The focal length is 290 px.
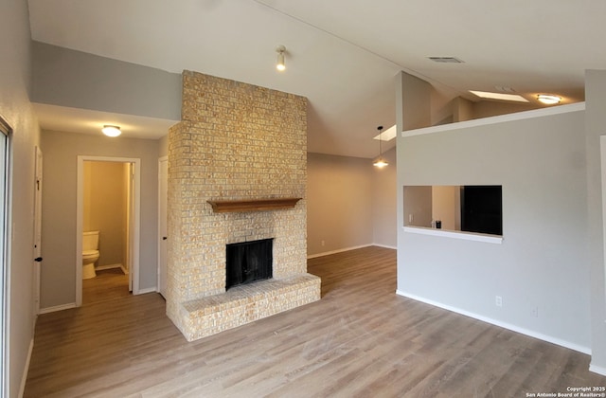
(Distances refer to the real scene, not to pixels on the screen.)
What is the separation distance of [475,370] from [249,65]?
412cm

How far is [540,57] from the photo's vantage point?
273 cm

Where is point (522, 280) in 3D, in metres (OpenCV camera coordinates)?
(2.56, 0.95, 3.42)

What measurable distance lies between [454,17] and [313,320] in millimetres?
3501

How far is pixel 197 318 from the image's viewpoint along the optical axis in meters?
3.29

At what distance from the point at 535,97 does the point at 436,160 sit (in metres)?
1.83

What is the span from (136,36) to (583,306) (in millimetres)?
5352

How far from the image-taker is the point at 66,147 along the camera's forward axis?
13.8 ft

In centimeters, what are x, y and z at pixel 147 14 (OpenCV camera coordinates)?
(-147, -173, 276)

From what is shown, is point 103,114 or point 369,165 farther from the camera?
point 369,165

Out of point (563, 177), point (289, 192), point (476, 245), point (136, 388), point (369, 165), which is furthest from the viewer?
point (369, 165)

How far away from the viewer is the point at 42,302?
4020mm

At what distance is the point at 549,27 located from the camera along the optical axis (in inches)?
84.6

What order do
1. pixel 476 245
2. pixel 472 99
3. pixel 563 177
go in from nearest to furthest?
pixel 563 177, pixel 476 245, pixel 472 99

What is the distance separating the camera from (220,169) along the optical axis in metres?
3.80

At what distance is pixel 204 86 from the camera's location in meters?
3.68

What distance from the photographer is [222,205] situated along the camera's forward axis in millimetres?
3578

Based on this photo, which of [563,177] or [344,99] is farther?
[344,99]

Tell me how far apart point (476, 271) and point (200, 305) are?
350 centimetres

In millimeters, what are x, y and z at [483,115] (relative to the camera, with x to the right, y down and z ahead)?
(3980, -1849, 6465)

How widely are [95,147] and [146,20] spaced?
245 centimetres

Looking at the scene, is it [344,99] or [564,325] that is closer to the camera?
[564,325]

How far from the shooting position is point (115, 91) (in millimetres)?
3223
